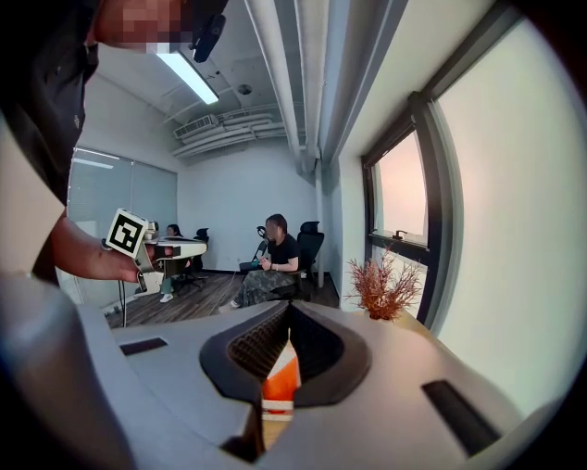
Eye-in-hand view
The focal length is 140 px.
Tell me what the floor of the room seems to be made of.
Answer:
The floor looks like it is made of wood or wood-effect planks.
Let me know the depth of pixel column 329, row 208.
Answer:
2.27 m
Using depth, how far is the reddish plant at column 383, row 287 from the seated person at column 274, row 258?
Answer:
1.21 m
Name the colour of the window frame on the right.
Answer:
The window frame is dark, close to black.
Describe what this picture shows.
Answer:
A wide-angle view from a gripper shows an office with people sitting in the background, a person close by on the left holding a device with a black-and-white square marker, a reddish plant by the window, and an orange and white object between the jaws.
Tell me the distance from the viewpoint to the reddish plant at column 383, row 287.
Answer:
0.33 m
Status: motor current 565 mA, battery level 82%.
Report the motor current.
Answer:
The motor current is 565 mA.
